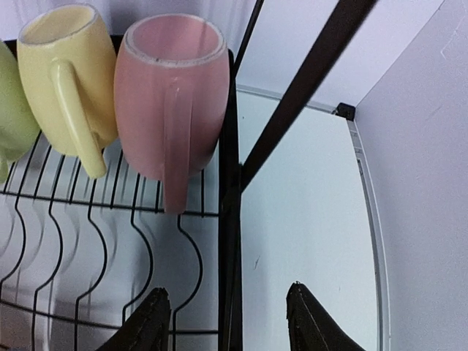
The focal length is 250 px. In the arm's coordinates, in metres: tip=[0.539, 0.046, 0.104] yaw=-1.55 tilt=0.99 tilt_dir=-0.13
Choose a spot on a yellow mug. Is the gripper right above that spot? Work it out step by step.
Yellow mug: pixel (62, 66)
Spot straight below the gripper: (199, 303)
Error right in the picture ≈ -0.101 m
Error up in the picture ≈ 0.112 m
Picture right, in the arm's axes = (cos(yaw), sin(yaw)) = (cos(-1.55), sin(-1.55)) = (0.021, -1.000)
Picture up, in the arm's axes = (-sin(yaw), cos(yaw)) = (1.000, 0.021)
Move = error right × picture right + error up × picture up = -0.101 × (0.021, -1.000) + 0.112 × (1.000, 0.021) = (0.110, 0.103) m
Target = tip + move = (0.539, 0.046) + (0.110, 0.103) = (0.649, 0.149) m
Distance to move = √(0.110² + 0.103²) = 0.151 m
Lined up (within 0.02 m)? 0.151 ≥ 0.02, so no
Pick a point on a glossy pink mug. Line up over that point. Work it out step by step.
Glossy pink mug: pixel (171, 102)
Spot straight below the gripper: (199, 303)
Error right in the picture ≈ -0.031 m
Error up in the picture ≈ 0.095 m
Picture right, in the arm's axes = (cos(yaw), sin(yaw)) = (cos(-1.55), sin(-1.55)) = (0.021, -1.000)
Picture up, in the arm's axes = (-sin(yaw), cos(yaw)) = (1.000, 0.021)
Move = error right × picture right + error up × picture up = -0.031 × (0.021, -1.000) + 0.095 × (1.000, 0.021) = (0.094, 0.033) m
Target = tip + move = (0.539, 0.046) + (0.094, 0.033) = (0.633, 0.079) m
Distance to move = √(0.094² + 0.033²) = 0.100 m
Lined up before the move (within 0.02 m)? 0.100 ≥ 0.02, so no
